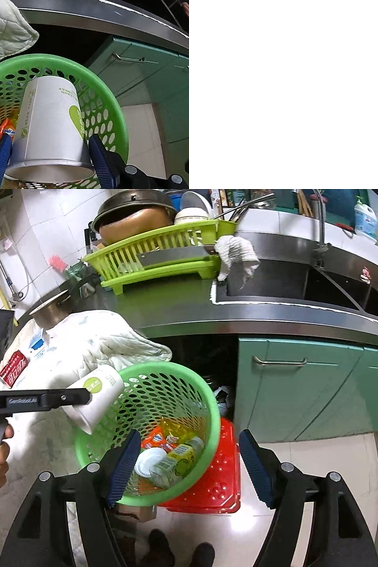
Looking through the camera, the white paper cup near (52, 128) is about 11 cm away.
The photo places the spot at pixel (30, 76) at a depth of 28 cm.
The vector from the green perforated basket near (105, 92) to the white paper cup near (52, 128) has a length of 20 cm.
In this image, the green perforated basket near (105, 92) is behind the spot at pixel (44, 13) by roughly 7 cm.
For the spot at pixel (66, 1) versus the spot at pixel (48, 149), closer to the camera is the spot at pixel (48, 149).
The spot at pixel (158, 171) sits 125 cm from the camera.
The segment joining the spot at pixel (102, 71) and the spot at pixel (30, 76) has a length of 26 cm.
